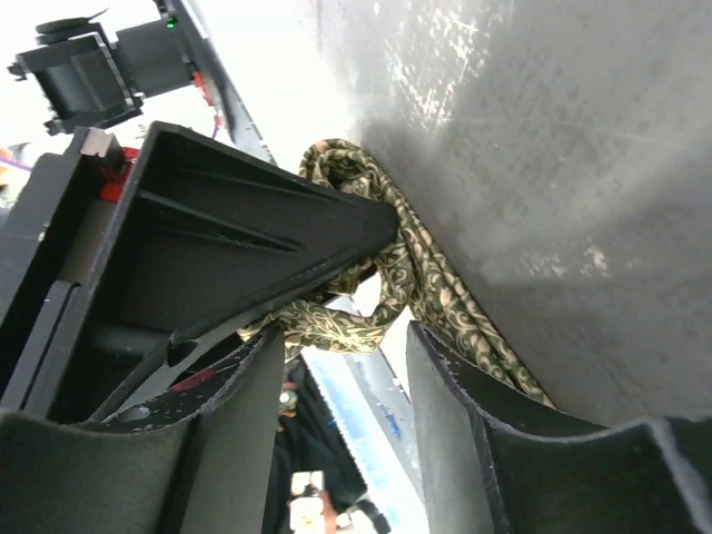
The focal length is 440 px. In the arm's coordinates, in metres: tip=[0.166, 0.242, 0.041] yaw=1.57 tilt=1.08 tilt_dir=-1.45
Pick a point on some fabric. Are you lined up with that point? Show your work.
Fabric: pixel (418, 278)
Where the gripper would land if it went straight down: (345, 329)
Offset right in the picture ≈ 0.003 m
Offset up in the picture ≈ 0.016 m
Picture right, in the arm's axes = (cos(yaw), sin(yaw)) = (cos(1.57), sin(1.57)) = (0.001, 1.000)
Picture up, in the arm's axes = (-sin(yaw), cos(yaw)) = (-1.000, 0.001)
Move = offset right * picture right + offset up * picture up = 0.003 * (0.001, 1.000) + 0.016 * (-1.000, 0.001) = (-0.016, 0.003) m
Goal = tip + move = (0.166, 0.242) + (-0.016, 0.003) = (0.150, 0.245) m
Distance to move = sqrt((-0.016)^2 + 0.003^2) = 0.016 m
Lined up (within 0.02 m)? 0.016 < 0.02, so yes
